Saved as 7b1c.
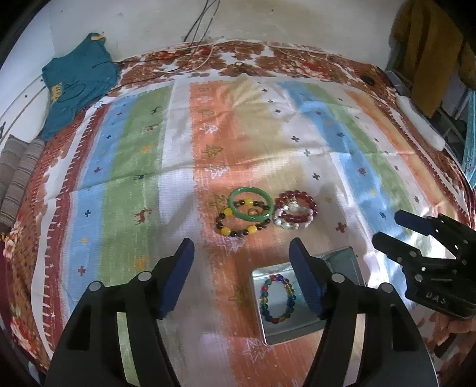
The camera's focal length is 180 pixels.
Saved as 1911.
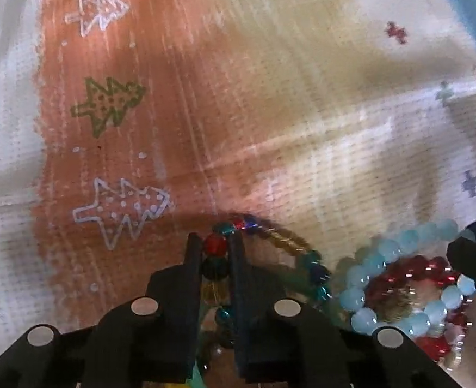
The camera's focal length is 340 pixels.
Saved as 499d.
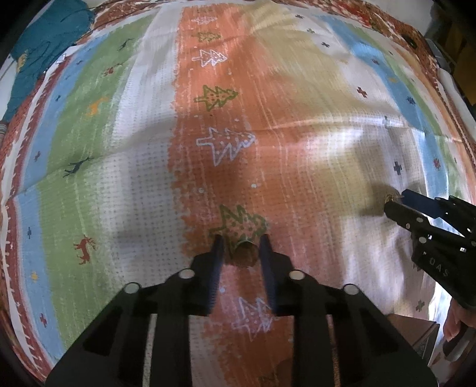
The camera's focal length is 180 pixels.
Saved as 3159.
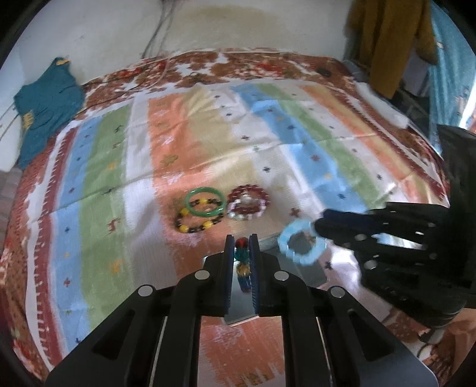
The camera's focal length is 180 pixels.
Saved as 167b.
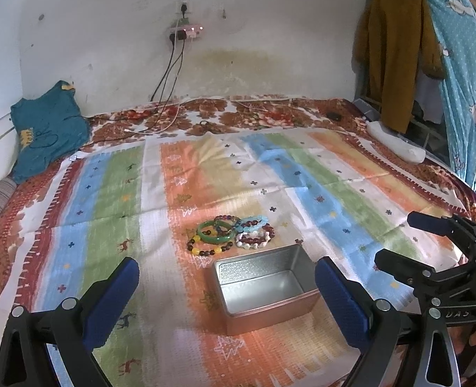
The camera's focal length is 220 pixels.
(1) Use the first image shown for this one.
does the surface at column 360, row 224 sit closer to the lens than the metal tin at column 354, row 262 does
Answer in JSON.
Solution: {"value": false}
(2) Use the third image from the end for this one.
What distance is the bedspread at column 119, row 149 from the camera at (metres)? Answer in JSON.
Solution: {"value_m": 0.126}
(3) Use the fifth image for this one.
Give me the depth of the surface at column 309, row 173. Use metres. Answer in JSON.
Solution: {"value_m": 0.642}
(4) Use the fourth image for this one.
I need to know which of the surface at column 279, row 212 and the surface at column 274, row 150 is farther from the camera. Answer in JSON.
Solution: {"value": "surface at column 274, row 150"}
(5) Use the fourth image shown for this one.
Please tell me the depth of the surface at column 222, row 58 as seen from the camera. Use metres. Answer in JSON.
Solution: {"value_m": 0.722}
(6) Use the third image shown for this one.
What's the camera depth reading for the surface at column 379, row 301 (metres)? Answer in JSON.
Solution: {"value_m": 0.118}
